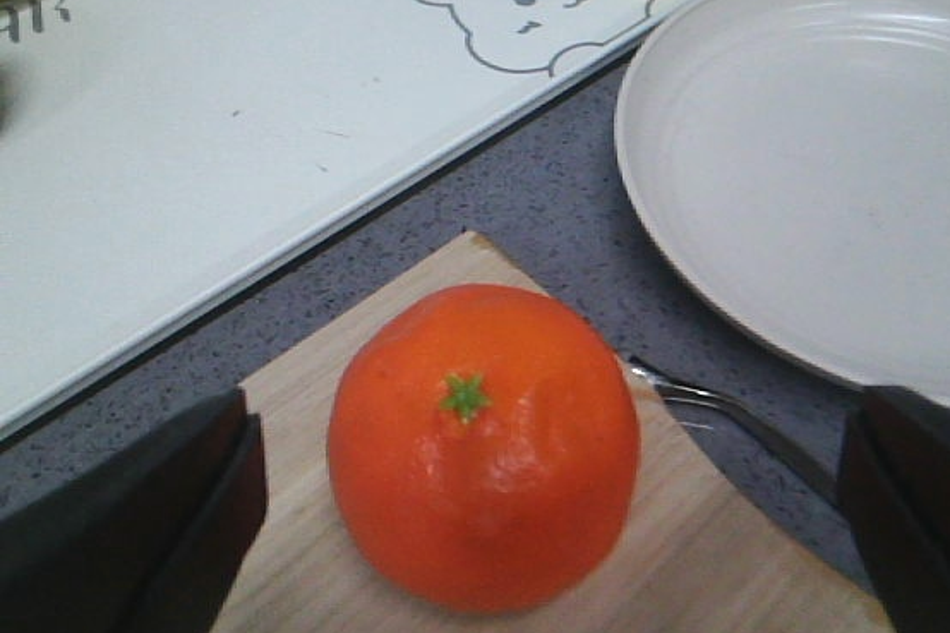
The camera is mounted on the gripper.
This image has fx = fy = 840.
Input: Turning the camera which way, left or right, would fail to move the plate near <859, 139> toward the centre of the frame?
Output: Left.
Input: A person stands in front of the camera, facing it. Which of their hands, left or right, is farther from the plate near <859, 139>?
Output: Right.
